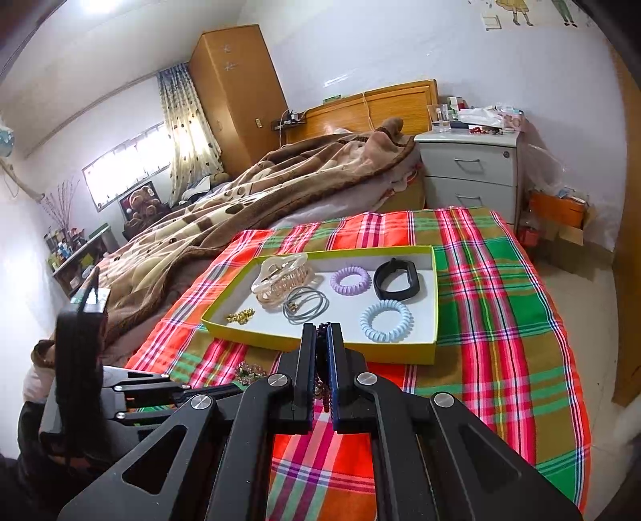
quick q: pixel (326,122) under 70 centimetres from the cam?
no

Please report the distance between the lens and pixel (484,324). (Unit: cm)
20

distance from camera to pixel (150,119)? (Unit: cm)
180

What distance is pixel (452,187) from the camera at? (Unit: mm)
794

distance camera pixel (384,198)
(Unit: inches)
33

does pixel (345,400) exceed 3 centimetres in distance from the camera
yes

